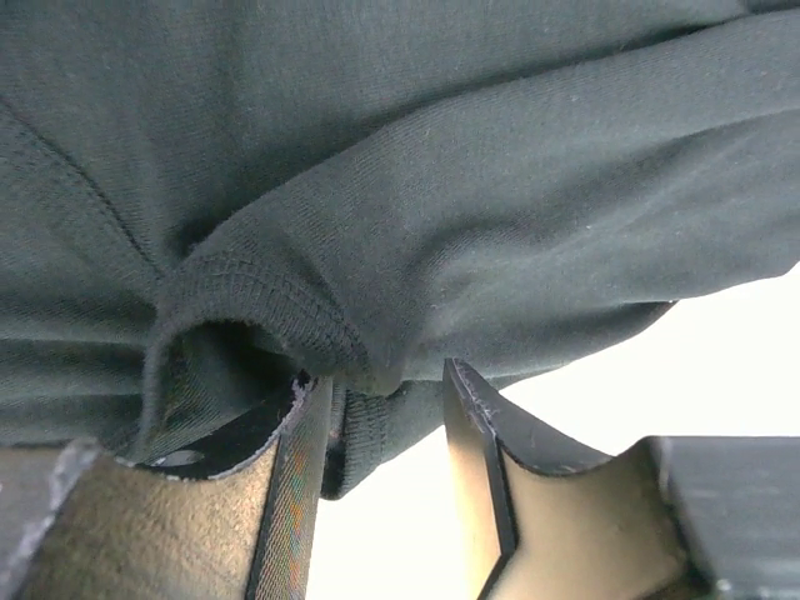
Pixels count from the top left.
Operator: Tell me how much farther the gripper must advance to line up with the black cloth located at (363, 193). (in mm)
Robot: The black cloth: 23 millimeters.
Operator: What is the lateral distance, with direction, from the gripper tips to the black cloth? (in mm)
Robot: Around 6 millimeters left.
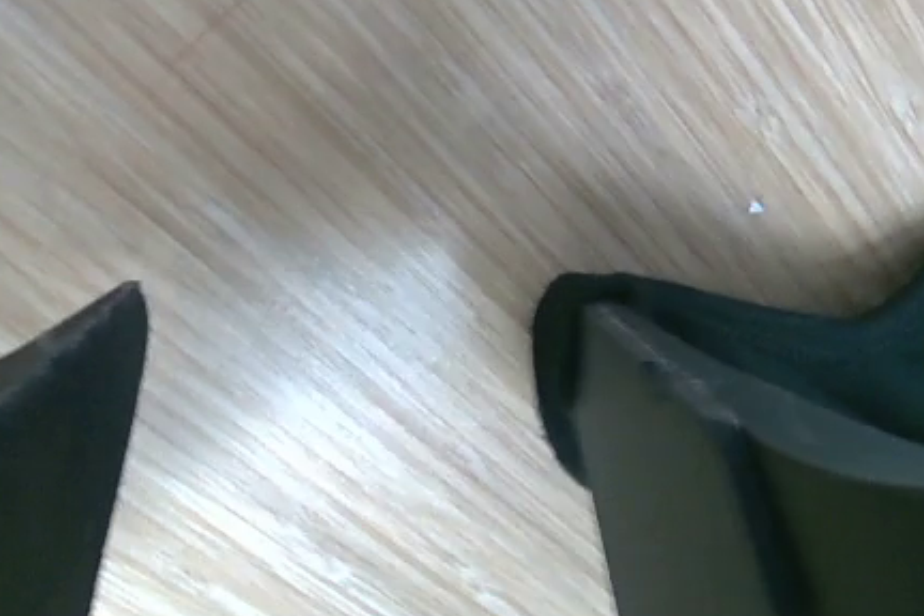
Operator: Tell me how much farther the gripper must advance to line up with the black fabric located at (907, 368). (in mm)
Robot: The black fabric located at (907, 368): 17 millimeters.
Operator: What is the lateral distance, with direction, from the gripper tips to the black fabric located at (907, 368)? (in mm)
Robot: Around 132 millimeters right.
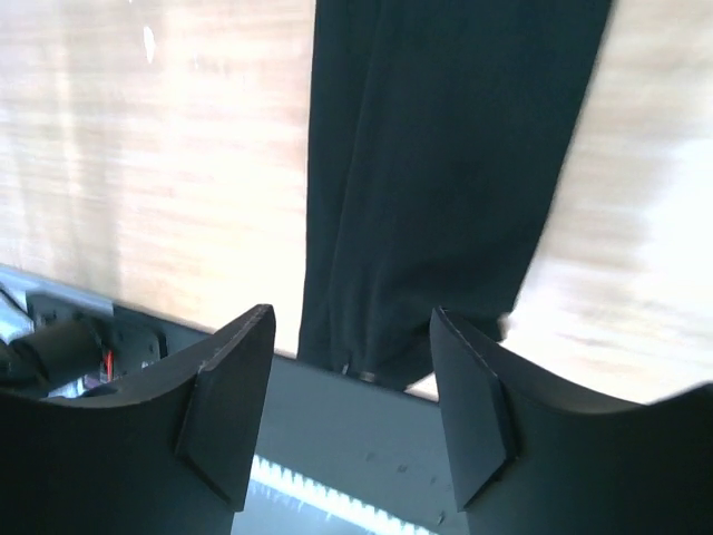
Operator: Tell me how much farther the gripper must advance to line up with the dark fabric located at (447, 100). (in mm)
Robot: The dark fabric: 145 millimeters.
Operator: What is the lateral distance, with direction, from the gripper tips to the dark fabric? (in mm)
Robot: Around 52 millimeters right.
